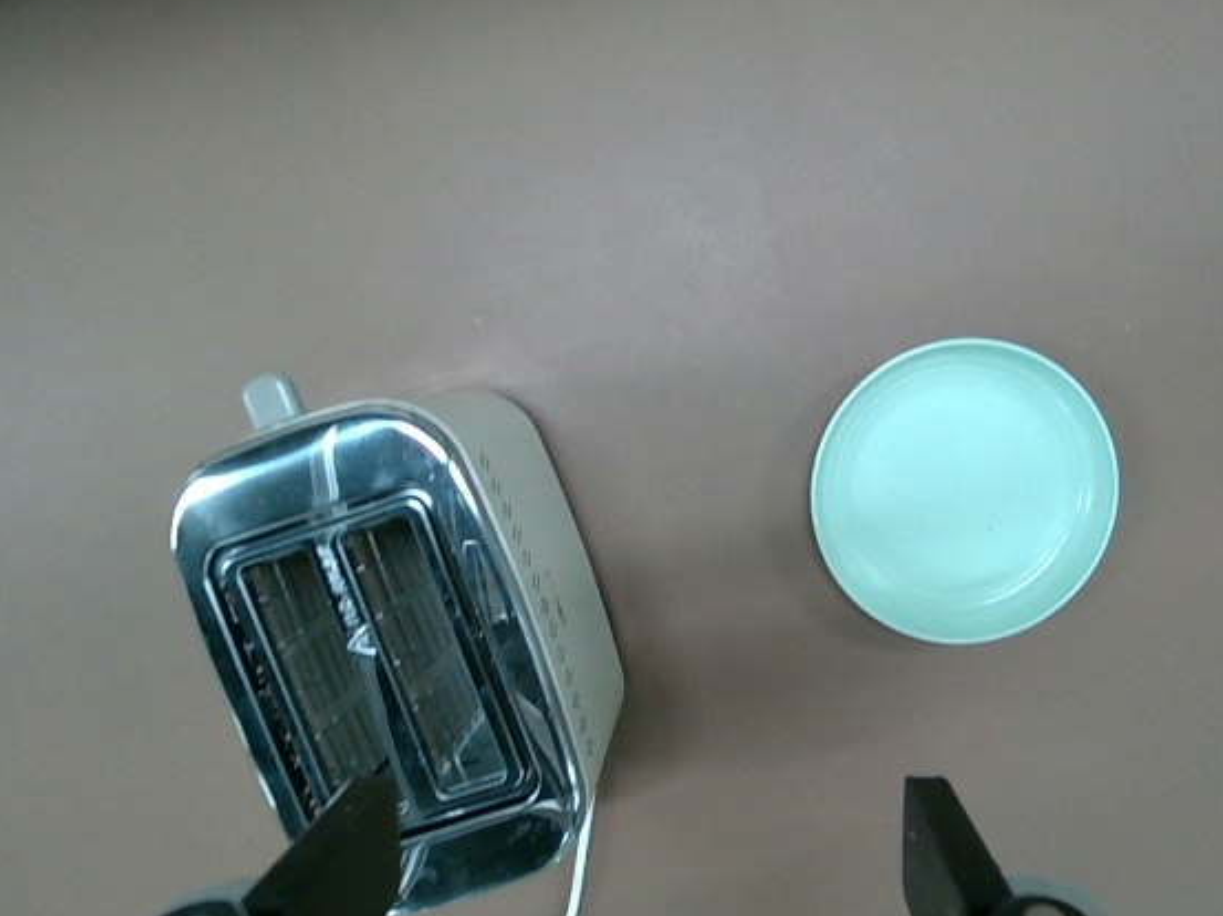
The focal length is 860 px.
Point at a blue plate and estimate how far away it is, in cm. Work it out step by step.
Pixel: (963, 492)
Endpoints: (812, 491), (1117, 491)
Size in the image = 1117 − 812 = 305 px
True size ≈ 19.8 cm
Depth = focal length × true size ÷ size in the image = 860 × 19.8 ÷ 305 = 55.8 cm
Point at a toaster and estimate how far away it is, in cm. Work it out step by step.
Pixel: (383, 560)
Endpoints: (328, 410), (499, 884)
Size in the image = √((499 − 328)² + (884 − 410)²) = 504 px
True size ≈ 24.5 cm
Depth = focal length × true size ÷ size in the image = 860 × 24.5 ÷ 504 = 41.8 cm
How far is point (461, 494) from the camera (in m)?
0.396
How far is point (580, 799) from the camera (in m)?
0.423
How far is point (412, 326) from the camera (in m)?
0.567
